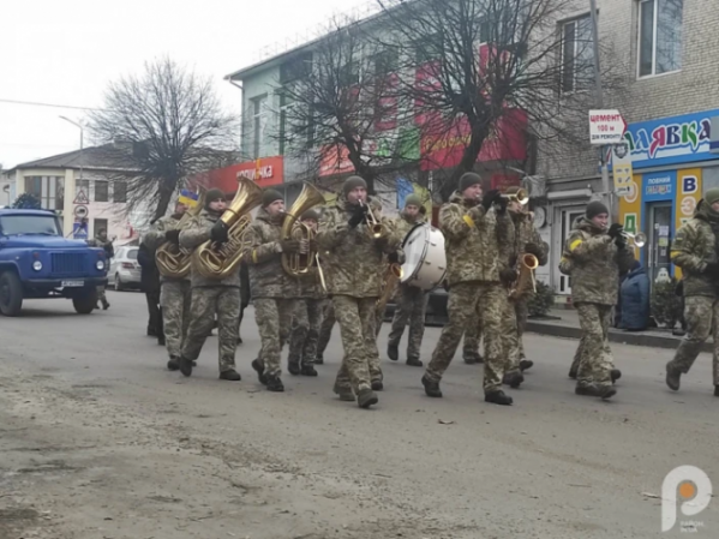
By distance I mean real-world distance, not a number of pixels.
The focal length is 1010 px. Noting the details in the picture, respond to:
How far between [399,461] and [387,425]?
1.26 meters

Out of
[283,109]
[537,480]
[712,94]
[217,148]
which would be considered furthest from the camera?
[217,148]

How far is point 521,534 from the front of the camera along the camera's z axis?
16.8 feet

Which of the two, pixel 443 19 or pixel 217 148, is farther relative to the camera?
pixel 217 148

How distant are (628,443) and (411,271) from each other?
4650 mm

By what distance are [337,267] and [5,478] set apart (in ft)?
11.9

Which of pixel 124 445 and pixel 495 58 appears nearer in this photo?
pixel 124 445

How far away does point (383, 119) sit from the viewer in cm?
2461

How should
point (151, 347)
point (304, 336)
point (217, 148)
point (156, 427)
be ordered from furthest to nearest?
point (217, 148) > point (151, 347) > point (304, 336) > point (156, 427)

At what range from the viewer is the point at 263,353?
9757 mm

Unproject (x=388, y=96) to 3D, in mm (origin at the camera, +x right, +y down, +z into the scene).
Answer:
(658, -3948, 23079)

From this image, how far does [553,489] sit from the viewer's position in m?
6.06

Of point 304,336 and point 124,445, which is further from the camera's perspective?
point 304,336

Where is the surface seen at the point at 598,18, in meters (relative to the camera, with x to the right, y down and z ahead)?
(5.63, -5.91, 23.80)

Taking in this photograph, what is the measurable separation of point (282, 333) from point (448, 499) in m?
4.69

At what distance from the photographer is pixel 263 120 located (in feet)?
137

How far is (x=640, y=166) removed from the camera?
22.3 m

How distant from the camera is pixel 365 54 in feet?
88.6

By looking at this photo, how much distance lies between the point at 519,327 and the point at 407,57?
12766 millimetres

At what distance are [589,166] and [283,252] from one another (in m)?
15.4

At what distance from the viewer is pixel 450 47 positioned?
21642mm

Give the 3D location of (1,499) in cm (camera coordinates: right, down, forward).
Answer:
(-194, 125, 549)

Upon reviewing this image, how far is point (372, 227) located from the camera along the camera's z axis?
867 cm
